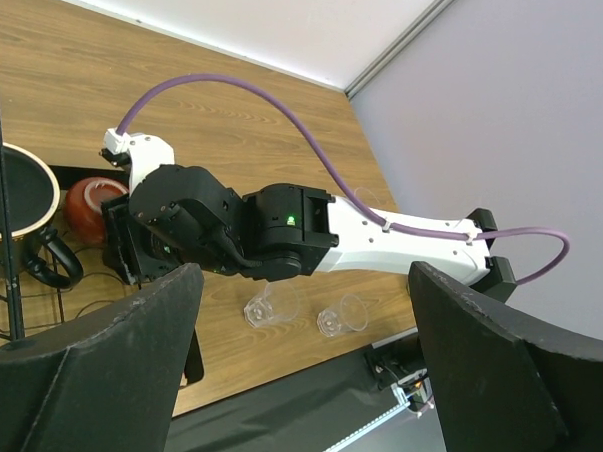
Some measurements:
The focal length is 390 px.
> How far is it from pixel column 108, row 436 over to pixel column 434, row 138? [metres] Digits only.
1.080
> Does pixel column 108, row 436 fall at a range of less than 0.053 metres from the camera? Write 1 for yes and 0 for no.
0
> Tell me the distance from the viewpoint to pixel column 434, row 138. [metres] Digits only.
1.045
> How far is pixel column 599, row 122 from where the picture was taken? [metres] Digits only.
0.777
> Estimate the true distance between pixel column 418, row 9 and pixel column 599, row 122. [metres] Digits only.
0.527
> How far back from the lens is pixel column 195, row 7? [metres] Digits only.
0.793
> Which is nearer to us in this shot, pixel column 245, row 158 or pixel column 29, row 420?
pixel column 29, row 420
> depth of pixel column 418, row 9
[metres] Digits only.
1.014
